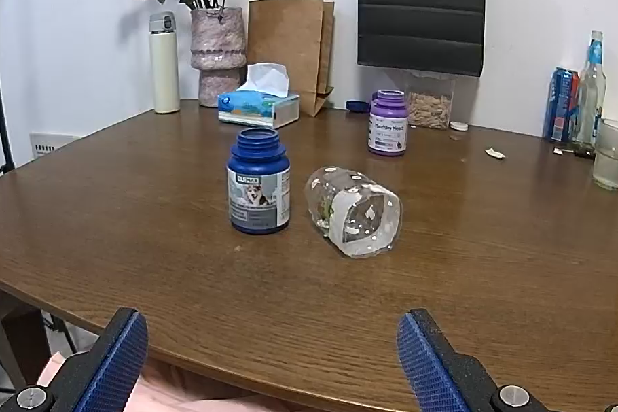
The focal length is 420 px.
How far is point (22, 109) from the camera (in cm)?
141.1
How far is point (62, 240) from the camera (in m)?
0.416
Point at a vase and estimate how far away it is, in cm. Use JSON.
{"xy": [219, 54], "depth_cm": 91.3}
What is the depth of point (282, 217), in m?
0.429
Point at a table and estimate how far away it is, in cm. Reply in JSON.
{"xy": [517, 277], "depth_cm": 34.5}
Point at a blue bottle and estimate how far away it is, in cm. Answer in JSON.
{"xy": [257, 179], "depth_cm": 40.0}
